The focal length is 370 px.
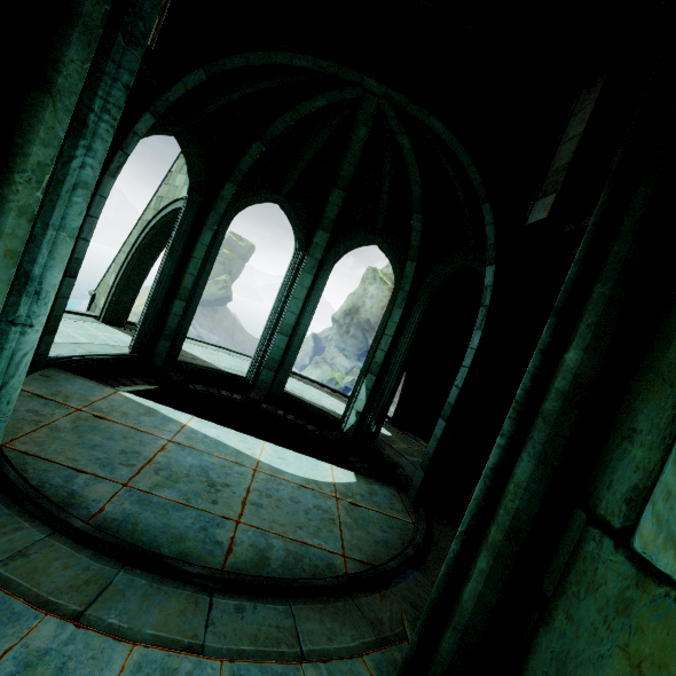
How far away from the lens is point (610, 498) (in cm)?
206

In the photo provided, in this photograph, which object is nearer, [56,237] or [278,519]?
[56,237]

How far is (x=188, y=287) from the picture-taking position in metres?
10.2

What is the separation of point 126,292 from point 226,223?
432 cm

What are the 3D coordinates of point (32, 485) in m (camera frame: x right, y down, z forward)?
(-3.54, 1.70, 4.34)

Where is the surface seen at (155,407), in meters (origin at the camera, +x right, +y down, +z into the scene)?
(-3.81, 1.44, 7.74)

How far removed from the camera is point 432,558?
613 cm

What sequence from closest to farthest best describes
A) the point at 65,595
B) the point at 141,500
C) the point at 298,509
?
the point at 65,595, the point at 141,500, the point at 298,509

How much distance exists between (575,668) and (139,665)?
3.15 m

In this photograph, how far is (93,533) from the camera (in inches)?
156

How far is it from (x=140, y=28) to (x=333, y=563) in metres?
5.93

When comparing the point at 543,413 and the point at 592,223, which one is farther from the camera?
the point at 592,223

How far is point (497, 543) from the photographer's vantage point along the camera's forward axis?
2340mm

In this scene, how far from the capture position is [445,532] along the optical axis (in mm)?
7214

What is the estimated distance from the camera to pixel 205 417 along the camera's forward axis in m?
14.8

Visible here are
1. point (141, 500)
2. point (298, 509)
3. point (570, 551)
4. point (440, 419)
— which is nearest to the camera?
point (570, 551)

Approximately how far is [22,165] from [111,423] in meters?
5.66

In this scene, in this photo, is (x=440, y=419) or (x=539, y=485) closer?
(x=539, y=485)

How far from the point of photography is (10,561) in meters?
3.40

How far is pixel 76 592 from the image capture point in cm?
336

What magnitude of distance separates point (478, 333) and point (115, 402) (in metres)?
7.49

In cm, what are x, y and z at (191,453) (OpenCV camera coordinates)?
(-257, 203, 655)

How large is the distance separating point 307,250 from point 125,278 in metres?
5.96
